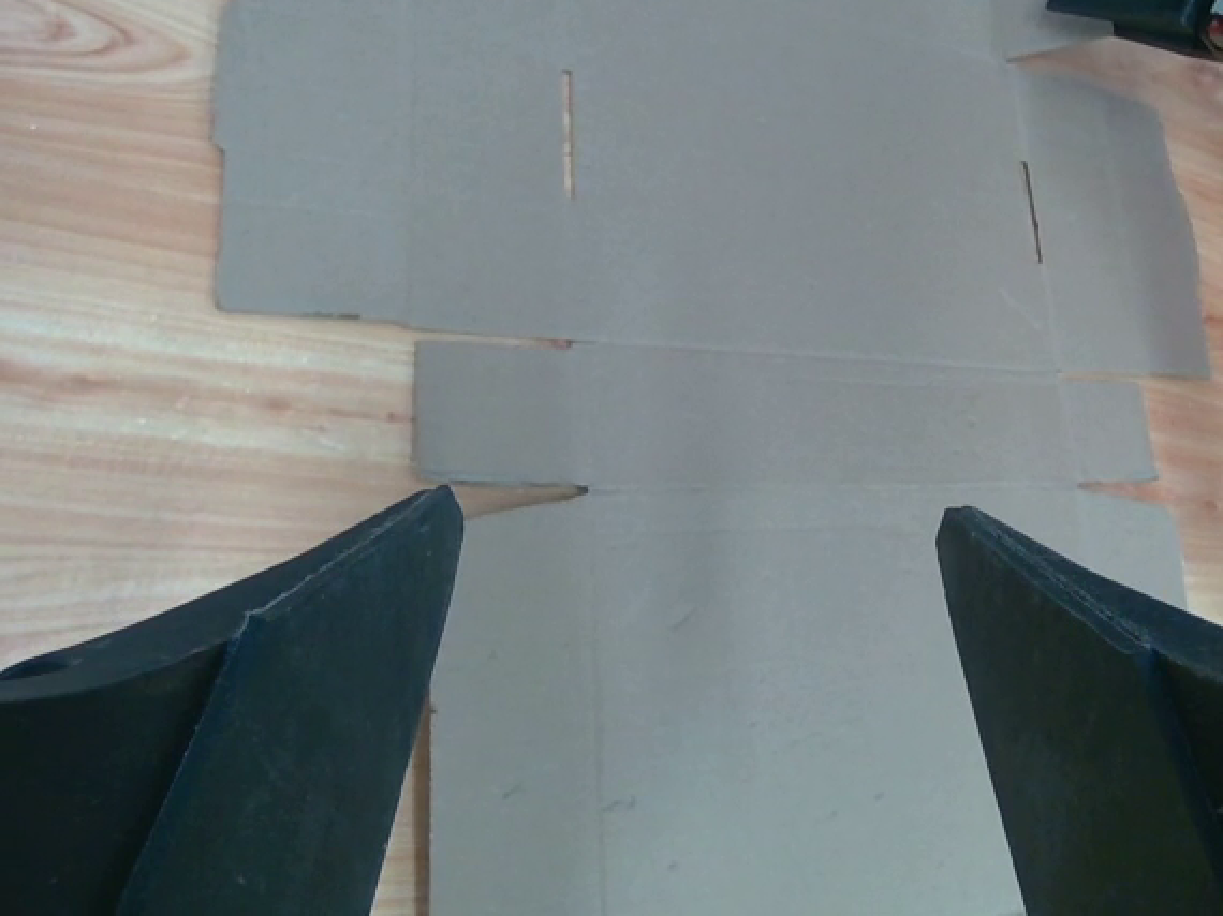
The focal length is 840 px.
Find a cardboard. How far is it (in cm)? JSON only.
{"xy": [588, 412], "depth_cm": 32.5}
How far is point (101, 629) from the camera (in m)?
0.248
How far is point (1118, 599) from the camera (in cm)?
9.8
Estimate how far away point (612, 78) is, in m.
0.365
